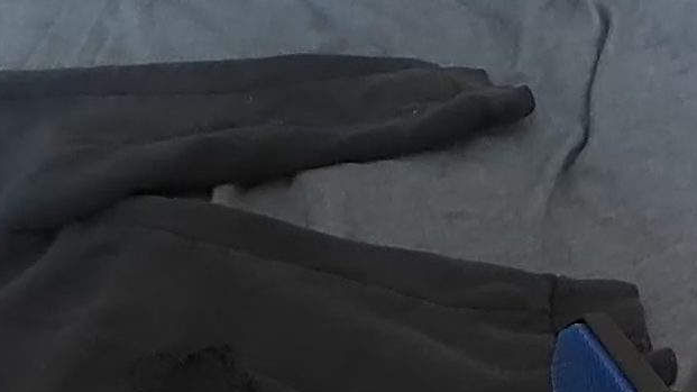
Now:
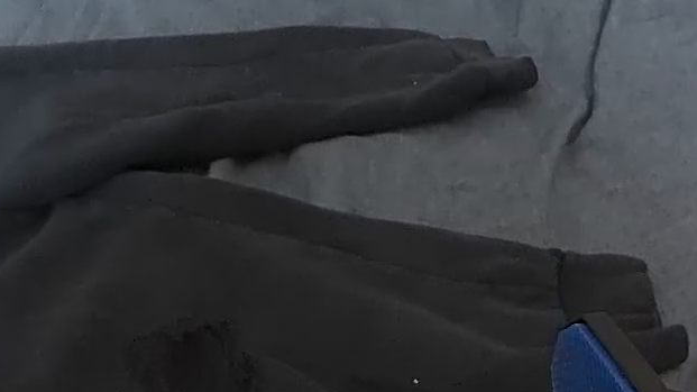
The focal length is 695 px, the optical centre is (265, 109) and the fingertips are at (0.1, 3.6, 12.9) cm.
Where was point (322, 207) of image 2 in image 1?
[322, 232]
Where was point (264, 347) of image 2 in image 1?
[264, 369]
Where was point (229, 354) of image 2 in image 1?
[230, 374]
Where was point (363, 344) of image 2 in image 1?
[360, 366]
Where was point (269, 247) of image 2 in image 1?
[270, 272]
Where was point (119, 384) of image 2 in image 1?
out of view
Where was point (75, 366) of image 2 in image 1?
[80, 385]
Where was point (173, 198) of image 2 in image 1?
[177, 222]
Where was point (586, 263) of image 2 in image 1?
[578, 288]
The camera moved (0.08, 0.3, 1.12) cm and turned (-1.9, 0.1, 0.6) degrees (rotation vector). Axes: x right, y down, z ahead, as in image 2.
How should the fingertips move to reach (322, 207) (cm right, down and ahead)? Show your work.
Same point in image 1: (322, 232)
Lens distortion: small
With the camera's turn undone = (322, 232) rotated by (1.9, -0.1, -0.6) degrees = (322, 208)
Disparity in y = 208 - 207 = 1 px, too small to triangulate
Estimated depth ≈ 36.7 cm
Right of the camera = (x - centre x) * depth / focal length = (322 - 265) * 36.7 / 695 = 3.0 cm
Down from the camera = (y - centre y) * depth / focal length = (207 - 109) * 36.7 / 695 = 5.2 cm
From the fingertips = (right, down, depth) - fingertips = (3.0, 5.2, 36.7) - (0.1, 3.6, 12.9) = (2.9, 1.6, 23.8) cm
Would the fingertips close on that exact spot? no
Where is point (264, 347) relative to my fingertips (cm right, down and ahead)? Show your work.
Same point in image 1: (264, 369)
Lens distortion: small
With the camera's turn undone = (264, 369) rotated by (1.9, -0.1, -0.6) degrees = (265, 343)
Disparity in y = 343 - 347 = -4 px, too small to triangulate
Estimated depth ≈ 29.1 cm
Right of the camera ≈ -0.1 cm
Down from the camera ≈ 10.4 cm
From the fingertips = (right, down, depth) - fingertips = (-0.1, 10.4, 29.1) - (0.1, 3.6, 12.9) = (-0.2, 6.8, 16.2) cm
Would the fingertips close on that exact spot? no
